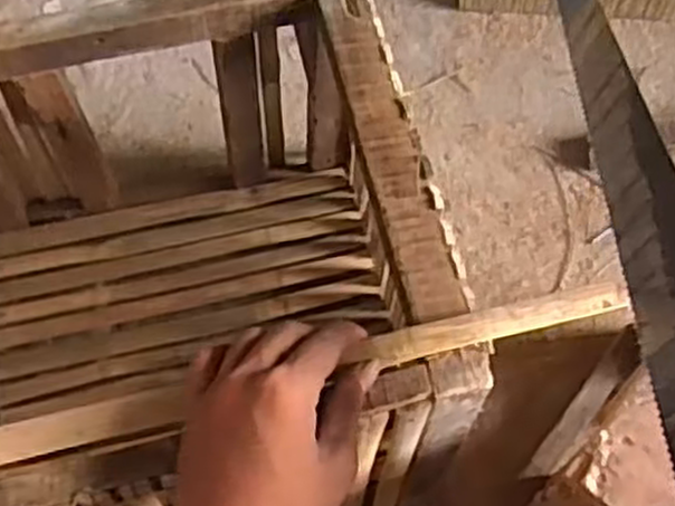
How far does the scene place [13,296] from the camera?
0.746 m

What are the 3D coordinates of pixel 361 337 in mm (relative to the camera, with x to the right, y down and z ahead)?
(13, 45, 473)

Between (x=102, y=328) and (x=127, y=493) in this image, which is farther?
(x=102, y=328)

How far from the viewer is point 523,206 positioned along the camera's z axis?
830 millimetres

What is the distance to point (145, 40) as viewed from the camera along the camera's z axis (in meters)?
0.596

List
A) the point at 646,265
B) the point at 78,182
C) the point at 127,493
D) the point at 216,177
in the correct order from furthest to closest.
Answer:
the point at 216,177 > the point at 78,182 > the point at 646,265 > the point at 127,493

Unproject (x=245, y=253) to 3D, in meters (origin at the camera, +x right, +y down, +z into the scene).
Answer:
(-0.080, 0.000, 0.779)

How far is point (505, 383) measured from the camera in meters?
0.757

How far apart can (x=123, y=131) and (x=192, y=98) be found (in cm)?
7.5

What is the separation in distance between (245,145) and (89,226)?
154 millimetres

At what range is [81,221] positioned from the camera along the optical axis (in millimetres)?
770

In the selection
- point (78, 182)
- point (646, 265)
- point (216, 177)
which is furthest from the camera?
point (216, 177)

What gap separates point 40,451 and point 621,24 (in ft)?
2.394

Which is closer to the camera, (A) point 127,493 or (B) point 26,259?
(A) point 127,493

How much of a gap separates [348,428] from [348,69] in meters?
0.245

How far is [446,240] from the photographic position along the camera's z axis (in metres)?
0.516

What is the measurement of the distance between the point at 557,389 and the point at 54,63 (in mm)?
469

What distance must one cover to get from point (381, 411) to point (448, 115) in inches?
18.43

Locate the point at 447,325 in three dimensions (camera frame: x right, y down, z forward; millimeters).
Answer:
(60, 39, 482)

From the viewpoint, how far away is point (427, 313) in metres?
0.493

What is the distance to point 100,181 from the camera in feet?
2.420

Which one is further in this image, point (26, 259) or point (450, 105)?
point (450, 105)

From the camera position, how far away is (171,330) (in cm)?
74.7
